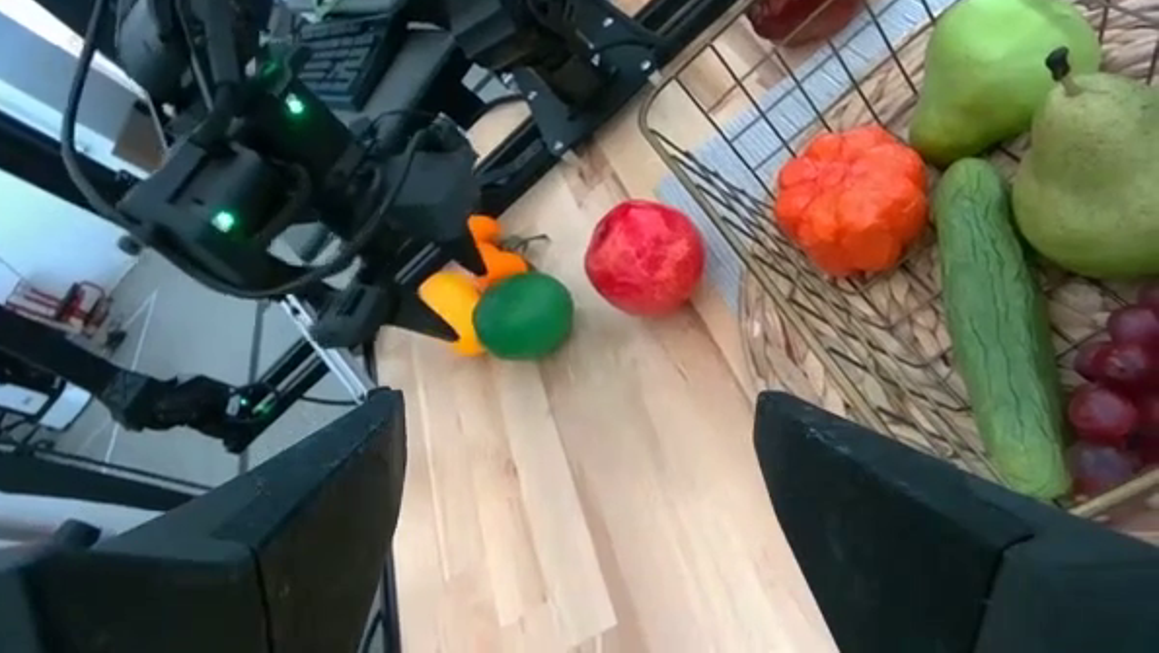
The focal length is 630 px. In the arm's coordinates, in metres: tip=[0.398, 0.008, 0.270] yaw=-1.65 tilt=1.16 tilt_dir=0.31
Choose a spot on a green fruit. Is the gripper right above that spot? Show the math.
Green fruit: at (524, 310)
Where the gripper would land: (965, 636)
Gap right in the picture ≈ -0.204 m
Gap up in the picture ≈ 0.245 m
Picture right, in the arm's axes = (cos(yaw), sin(yaw)) = (cos(-1.65), sin(-1.65)) = (-0.079, -0.997)
Picture up, in the arm's axes = (-sin(yaw), cos(yaw)) = (0.997, -0.079)
Move = gap right * picture right + gap up * picture up = -0.204 * (-0.079, -0.997) + 0.245 * (0.997, -0.079) = (0.260, 0.184) m
Goal = tip + move = (0.398, 0.008) + (0.260, 0.184) = (0.658, 0.192) m
Length of the move = sqrt(0.260^2 + 0.184^2) = 0.319 m
Lined up (within 0.02 m)? 0.319 >= 0.02, so no
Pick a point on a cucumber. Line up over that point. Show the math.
Cucumber: at (992, 295)
Where the gripper would land: (965, 636)
Gap right in the picture ≈ 0.068 m
Gap up in the picture ≈ 0.124 m
Picture right, in the arm's axes = (cos(yaw), sin(yaw)) = (cos(-1.65), sin(-1.65)) = (-0.079, -0.997)
Picture up, in the arm's axes = (-sin(yaw), cos(yaw)) = (0.997, -0.079)
Move = gap right * picture right + gap up * picture up = 0.068 * (-0.079, -0.997) + 0.124 * (0.997, -0.079) = (0.118, -0.078) m
Goal = tip + move = (0.398, 0.008) + (0.118, -0.078) = (0.516, -0.070) m
Length of the move = sqrt(0.118^2 + (-0.078)^2) = 0.141 m
Lined up before moving (within 0.02 m)? 0.141 >= 0.02, so no
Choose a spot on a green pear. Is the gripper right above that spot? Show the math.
Green pear: at (1009, 22)
Where the gripper would land: (965, 636)
Gap right in the picture ≈ 0.128 m
Gap up in the picture ≈ 0.238 m
Picture right, in the arm's axes = (cos(yaw), sin(yaw)) = (cos(-1.65), sin(-1.65)) = (-0.079, -0.997)
Picture up, in the arm's axes = (-sin(yaw), cos(yaw)) = (0.997, -0.079)
Move = gap right * picture right + gap up * picture up = 0.128 * (-0.079, -0.997) + 0.238 * (0.997, -0.079) = (0.227, -0.146) m
Goal = tip + move = (0.398, 0.008) + (0.227, -0.146) = (0.625, -0.138) m
Length of the move = sqrt(0.227^2 + (-0.146)^2) = 0.270 m
Lined up (within 0.02 m)? 0.270 >= 0.02, so no
